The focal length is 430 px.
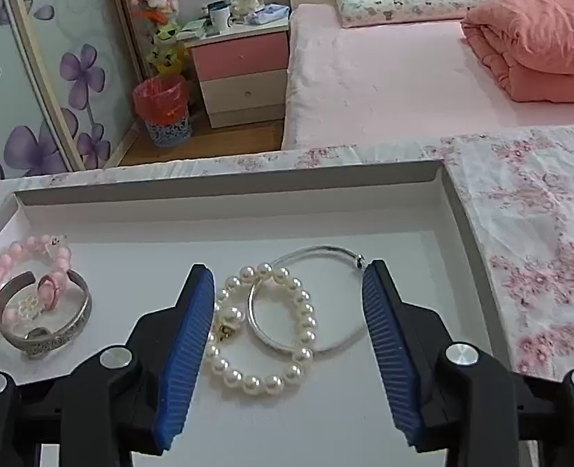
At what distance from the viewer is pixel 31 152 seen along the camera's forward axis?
134.3 centimetres

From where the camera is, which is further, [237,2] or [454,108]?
[237,2]

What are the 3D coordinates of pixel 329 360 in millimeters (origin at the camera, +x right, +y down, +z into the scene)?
(20, 61, 199)

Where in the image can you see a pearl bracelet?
[261, 340]

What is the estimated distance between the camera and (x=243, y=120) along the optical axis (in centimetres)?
198.9

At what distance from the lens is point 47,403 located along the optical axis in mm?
72

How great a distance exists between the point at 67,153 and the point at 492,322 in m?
1.711

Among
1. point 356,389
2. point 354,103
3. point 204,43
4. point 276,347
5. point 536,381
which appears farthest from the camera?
point 204,43

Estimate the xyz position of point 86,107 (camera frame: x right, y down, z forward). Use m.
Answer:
(-0.875, -0.522, 1.674)

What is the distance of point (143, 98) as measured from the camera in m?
1.813

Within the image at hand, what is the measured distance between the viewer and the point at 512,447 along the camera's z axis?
0.056 meters

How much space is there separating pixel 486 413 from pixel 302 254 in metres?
0.192

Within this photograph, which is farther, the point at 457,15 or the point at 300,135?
the point at 457,15

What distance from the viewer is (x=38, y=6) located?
1.274 metres

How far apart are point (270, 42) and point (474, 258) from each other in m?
1.750

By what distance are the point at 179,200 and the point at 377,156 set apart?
15.3 centimetres

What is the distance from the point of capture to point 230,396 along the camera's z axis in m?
0.193

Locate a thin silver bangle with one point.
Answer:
[325,306]

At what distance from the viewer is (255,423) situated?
18.0 cm
